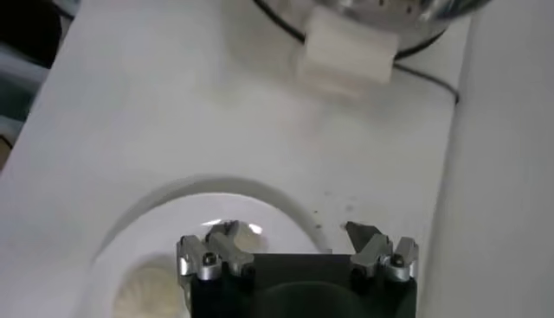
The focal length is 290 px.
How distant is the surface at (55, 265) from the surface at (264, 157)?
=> ~28.8 cm
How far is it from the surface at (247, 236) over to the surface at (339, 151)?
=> Approximately 18.7 cm.
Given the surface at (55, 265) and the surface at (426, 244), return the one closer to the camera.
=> Looks like the surface at (55, 265).
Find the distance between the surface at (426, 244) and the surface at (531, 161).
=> That's roughly 18.6 cm.
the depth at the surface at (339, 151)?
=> Close to 44.0 cm.
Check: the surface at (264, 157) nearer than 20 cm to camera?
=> Nope.
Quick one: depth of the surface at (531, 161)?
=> The surface at (531, 161) sits about 35.4 cm away.
